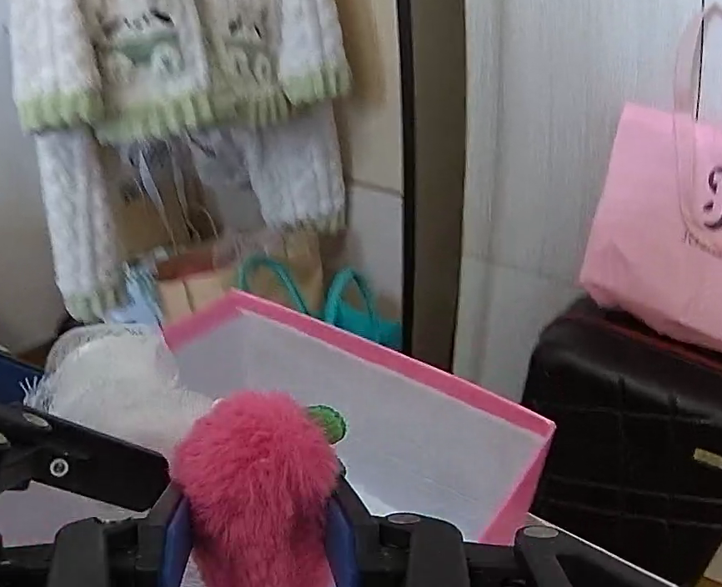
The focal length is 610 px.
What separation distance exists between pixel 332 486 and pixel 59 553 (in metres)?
0.061

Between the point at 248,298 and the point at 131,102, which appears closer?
the point at 248,298

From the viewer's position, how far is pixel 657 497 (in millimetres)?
717

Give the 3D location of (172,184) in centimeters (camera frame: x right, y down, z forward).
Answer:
(-46.3, -27.9, 149.8)

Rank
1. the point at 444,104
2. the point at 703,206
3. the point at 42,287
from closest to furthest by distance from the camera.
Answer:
1. the point at 703,206
2. the point at 444,104
3. the point at 42,287

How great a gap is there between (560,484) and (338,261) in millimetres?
724

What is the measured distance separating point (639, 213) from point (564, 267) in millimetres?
221

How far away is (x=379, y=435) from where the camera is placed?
0.335 metres

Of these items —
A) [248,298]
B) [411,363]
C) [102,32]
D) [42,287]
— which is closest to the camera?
[411,363]

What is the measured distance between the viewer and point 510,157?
922 mm

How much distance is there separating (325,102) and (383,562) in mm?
1128

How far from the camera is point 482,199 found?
38.53 inches

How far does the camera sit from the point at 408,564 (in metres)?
0.086

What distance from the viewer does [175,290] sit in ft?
3.548

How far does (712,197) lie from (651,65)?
0.200 m

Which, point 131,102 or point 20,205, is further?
point 20,205

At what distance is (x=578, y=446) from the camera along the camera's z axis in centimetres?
77.4

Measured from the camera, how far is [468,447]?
11.80 inches

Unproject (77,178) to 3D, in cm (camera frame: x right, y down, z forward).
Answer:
(-43.2, -18.8, 88.4)

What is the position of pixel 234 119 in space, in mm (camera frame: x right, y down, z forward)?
(-198, -286, 976)

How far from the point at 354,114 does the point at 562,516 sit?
0.801 m

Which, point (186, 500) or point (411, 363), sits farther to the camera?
point (411, 363)

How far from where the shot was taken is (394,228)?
123.9cm
